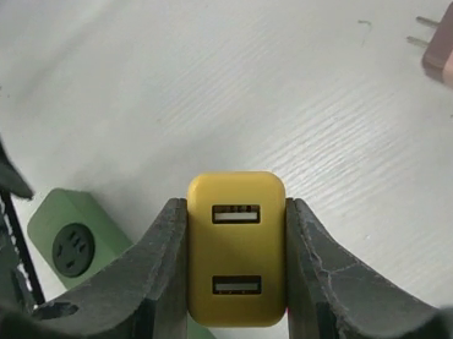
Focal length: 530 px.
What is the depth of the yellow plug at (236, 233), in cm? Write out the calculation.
Actual span ≈ 3.9 cm
Edge pixels: (236, 173), (236, 326)
Span in the image = 326 - 173 = 153 px
Distance from the camera = focal length · actual span / span in the image = 530 · 3.9 / 153 = 13.5 cm
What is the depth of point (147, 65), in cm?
40.3
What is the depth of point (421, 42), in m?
0.32
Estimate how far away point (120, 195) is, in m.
0.39
